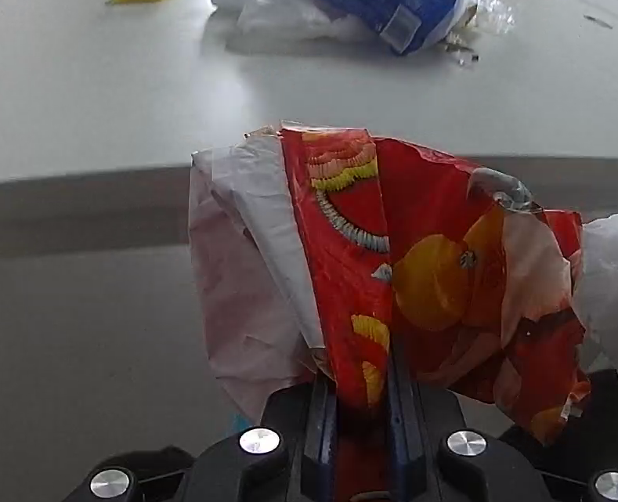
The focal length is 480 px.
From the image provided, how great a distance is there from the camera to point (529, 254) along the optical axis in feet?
0.362

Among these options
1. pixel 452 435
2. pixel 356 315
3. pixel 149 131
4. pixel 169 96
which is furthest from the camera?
pixel 169 96

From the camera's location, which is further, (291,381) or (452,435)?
(291,381)

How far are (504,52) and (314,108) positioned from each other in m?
0.254

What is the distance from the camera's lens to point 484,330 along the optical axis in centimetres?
11.6

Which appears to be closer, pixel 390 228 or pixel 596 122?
pixel 390 228

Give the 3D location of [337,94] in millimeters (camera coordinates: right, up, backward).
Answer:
(16, 92, -273)

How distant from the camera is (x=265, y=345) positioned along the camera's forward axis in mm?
115

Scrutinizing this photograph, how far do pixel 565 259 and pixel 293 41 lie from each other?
29.3 centimetres

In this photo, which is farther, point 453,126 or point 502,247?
point 453,126

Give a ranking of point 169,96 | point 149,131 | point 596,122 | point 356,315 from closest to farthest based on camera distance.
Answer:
point 356,315, point 149,131, point 169,96, point 596,122

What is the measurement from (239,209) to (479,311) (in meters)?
0.064

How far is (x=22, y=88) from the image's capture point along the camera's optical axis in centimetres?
25.6

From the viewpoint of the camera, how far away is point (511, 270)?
11.2cm

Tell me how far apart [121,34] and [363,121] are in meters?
0.223

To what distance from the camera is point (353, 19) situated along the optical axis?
1.076ft

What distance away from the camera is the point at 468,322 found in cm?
11.7

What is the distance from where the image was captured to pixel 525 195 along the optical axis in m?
0.114

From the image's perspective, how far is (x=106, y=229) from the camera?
8.79 inches

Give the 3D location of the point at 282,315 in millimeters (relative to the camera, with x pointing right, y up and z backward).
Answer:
(-6, -15, -112)

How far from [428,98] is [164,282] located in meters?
0.967

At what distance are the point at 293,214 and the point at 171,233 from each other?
144mm

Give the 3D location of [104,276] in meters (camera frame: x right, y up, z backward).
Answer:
(-0.510, -0.066, -1.121)
